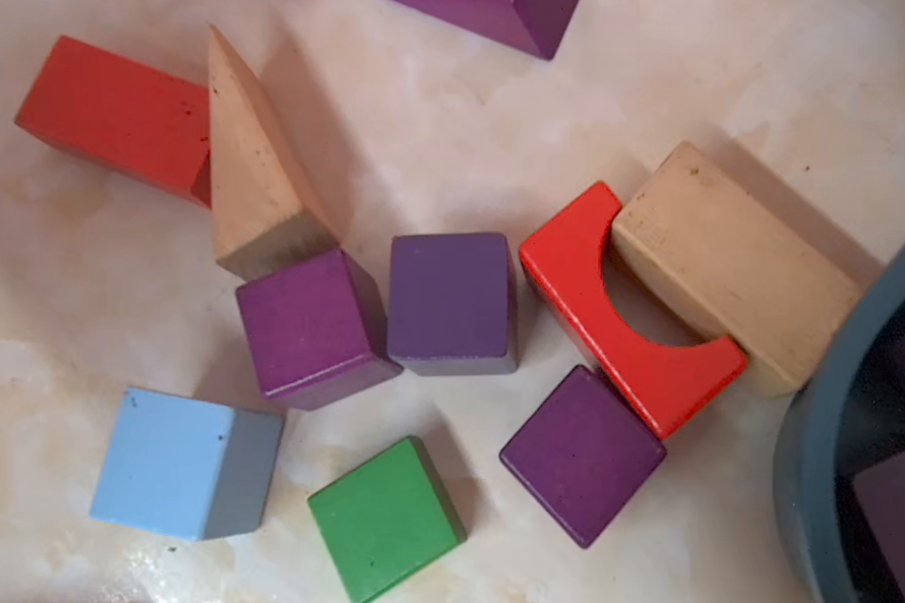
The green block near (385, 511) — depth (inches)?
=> 6.8 inches
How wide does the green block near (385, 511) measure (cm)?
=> 3.2 centimetres
